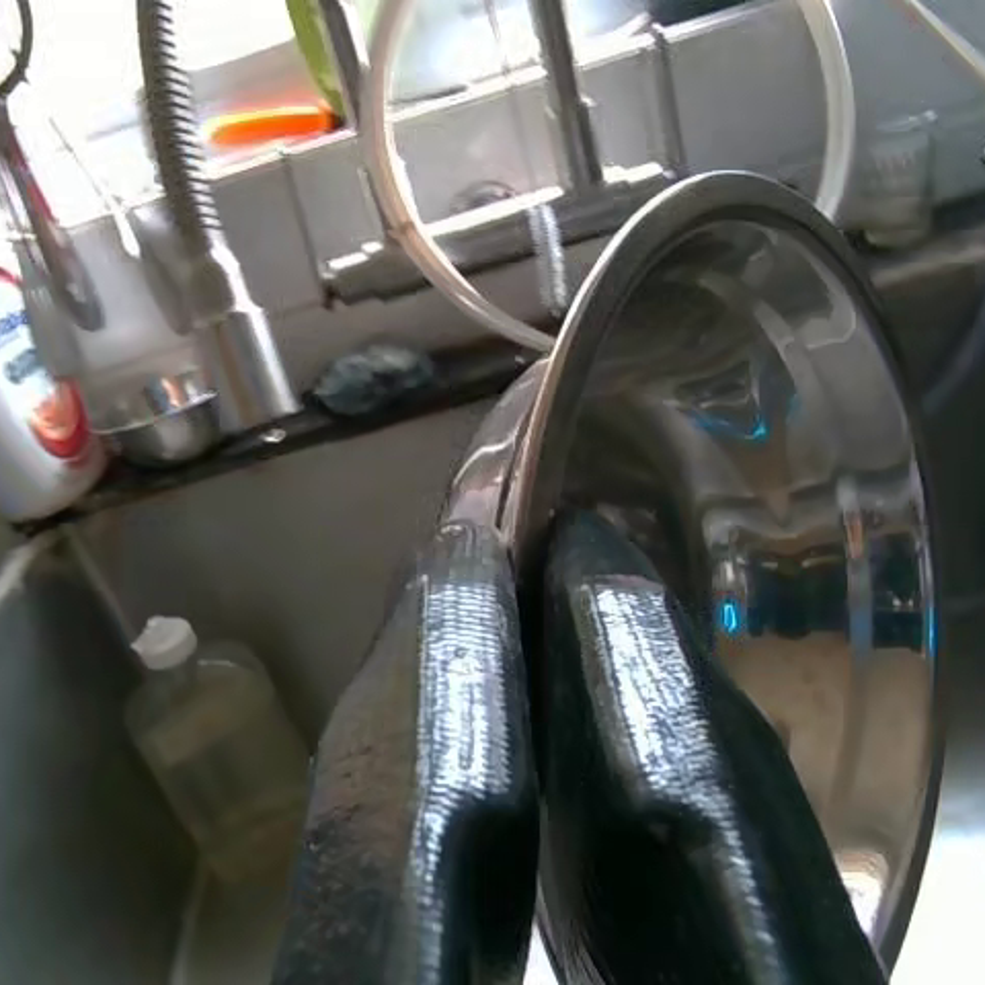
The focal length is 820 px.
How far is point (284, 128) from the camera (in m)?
0.464
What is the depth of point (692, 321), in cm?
15.9
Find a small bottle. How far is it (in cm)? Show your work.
Pixel: (224, 750)
Edge pixels: (155, 776), (282, 709)
Size in pixels = sqrt((282 - 155)^2 + (776 - 709)^2) = 144 px
Physical size: about 7.6 cm
Distance = focal length * physical size / size in pixels = 820 * 7.6 / 144 = 43.3 cm
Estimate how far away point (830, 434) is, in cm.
18.0
